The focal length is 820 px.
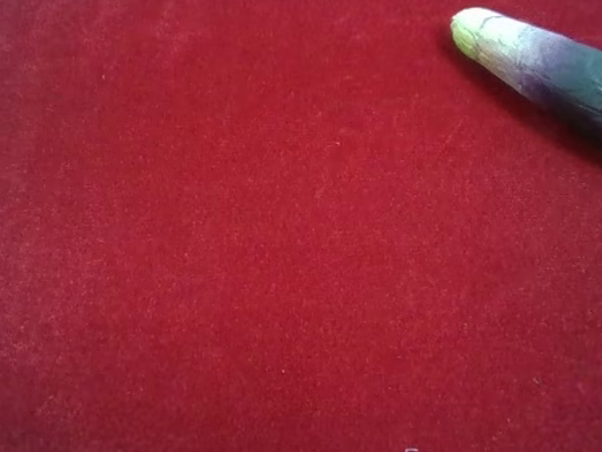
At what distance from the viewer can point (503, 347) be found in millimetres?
385

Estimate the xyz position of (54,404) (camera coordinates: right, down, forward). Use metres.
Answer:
(-0.111, 0.080, 0.371)

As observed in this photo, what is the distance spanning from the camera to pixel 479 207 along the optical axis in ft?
1.398

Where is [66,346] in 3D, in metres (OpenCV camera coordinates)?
(-0.110, 0.056, 0.386)

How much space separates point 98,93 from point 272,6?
12.1 cm

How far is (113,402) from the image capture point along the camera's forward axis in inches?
14.62

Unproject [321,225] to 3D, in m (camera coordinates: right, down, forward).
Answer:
(0.011, 0.000, 0.420)

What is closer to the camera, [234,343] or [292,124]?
[234,343]

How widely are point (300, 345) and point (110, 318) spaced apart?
0.302 ft

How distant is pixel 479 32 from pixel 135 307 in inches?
9.47

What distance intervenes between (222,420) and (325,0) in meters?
0.271

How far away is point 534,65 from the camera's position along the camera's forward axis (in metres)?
0.435

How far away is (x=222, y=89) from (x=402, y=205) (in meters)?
0.126

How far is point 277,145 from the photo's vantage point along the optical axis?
0.448m

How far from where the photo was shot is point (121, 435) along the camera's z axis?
1.193 feet

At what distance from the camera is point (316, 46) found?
19.17 inches

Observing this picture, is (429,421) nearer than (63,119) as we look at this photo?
Yes

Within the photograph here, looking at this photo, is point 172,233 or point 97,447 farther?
point 172,233

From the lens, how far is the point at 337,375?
0.377 m

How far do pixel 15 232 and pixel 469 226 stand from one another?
23.2 cm

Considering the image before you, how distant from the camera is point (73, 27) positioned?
1.625 ft
